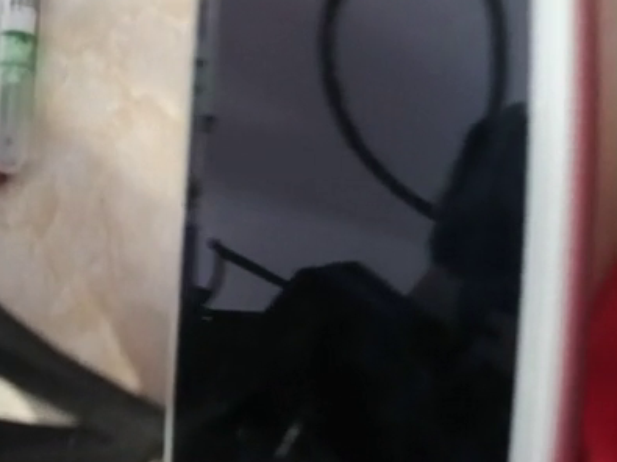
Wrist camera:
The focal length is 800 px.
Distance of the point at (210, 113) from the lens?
approximately 0.189 metres

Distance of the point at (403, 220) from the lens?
approximately 0.145 metres

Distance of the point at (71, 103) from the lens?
approximately 0.232 metres

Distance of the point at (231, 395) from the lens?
approximately 0.174 metres

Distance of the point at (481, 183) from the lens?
approximately 0.135 metres

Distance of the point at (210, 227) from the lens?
approximately 0.185 metres

